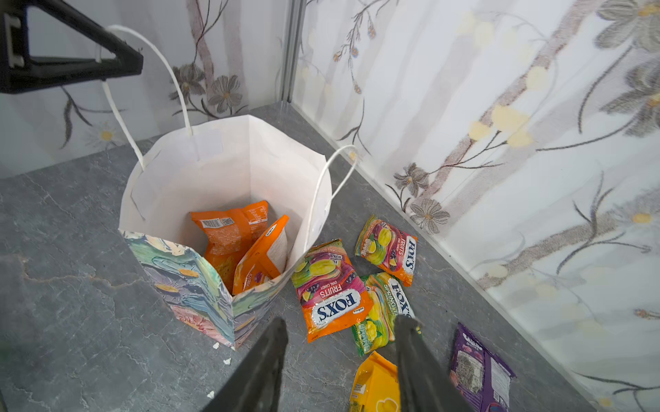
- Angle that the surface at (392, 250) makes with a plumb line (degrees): 85
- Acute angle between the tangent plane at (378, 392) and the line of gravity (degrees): 89
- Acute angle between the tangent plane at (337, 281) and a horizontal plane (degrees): 3
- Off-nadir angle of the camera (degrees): 39
